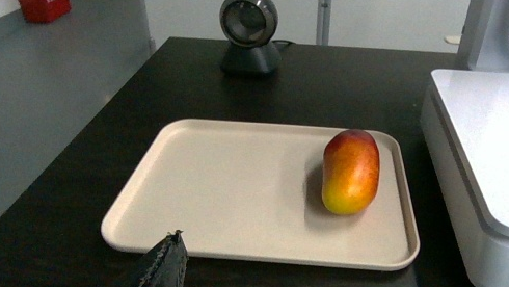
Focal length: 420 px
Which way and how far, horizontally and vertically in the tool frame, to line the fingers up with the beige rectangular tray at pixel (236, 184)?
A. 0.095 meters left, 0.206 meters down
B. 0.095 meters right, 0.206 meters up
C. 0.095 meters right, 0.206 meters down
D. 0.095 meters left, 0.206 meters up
A
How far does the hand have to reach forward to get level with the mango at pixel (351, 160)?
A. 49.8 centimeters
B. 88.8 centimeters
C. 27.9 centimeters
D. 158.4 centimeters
C
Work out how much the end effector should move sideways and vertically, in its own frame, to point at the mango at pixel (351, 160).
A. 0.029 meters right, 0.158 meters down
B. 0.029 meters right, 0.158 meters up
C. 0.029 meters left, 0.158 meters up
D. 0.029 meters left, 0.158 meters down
A
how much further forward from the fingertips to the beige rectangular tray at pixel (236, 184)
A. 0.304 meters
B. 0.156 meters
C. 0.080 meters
A
